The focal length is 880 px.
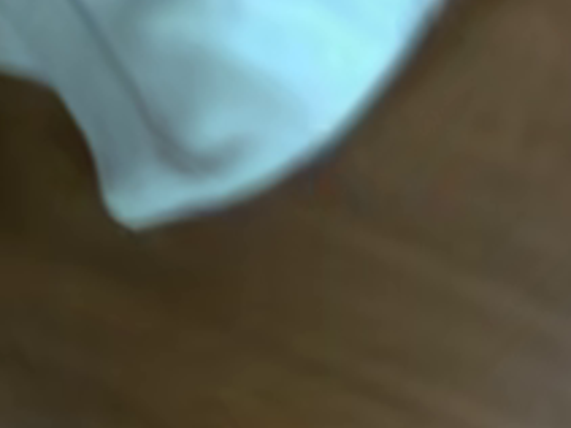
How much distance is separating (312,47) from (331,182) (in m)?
0.03

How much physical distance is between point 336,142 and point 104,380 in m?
0.10

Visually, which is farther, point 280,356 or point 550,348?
point 280,356

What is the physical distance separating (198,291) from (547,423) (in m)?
0.10

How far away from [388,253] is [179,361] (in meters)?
0.07

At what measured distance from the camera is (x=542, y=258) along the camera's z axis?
21.1cm

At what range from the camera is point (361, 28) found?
20.8 centimetres

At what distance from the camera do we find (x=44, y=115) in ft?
0.78

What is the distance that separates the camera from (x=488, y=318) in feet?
0.72

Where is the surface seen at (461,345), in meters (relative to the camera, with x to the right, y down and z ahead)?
(0.045, 0.033, 0.223)

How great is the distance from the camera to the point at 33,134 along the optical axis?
0.789 ft

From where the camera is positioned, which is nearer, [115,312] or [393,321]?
[393,321]

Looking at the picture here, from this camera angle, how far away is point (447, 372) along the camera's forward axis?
0.743 feet

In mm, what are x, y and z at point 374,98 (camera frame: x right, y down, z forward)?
(22, -28, 212)

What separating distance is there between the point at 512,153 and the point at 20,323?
149 millimetres

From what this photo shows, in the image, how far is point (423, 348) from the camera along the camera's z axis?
22.7 centimetres

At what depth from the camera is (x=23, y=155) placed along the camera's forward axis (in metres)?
0.24

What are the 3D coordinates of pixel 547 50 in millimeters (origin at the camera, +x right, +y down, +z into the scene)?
(60, -37, 198)

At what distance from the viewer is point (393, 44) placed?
207 millimetres

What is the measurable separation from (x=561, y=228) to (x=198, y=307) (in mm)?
98
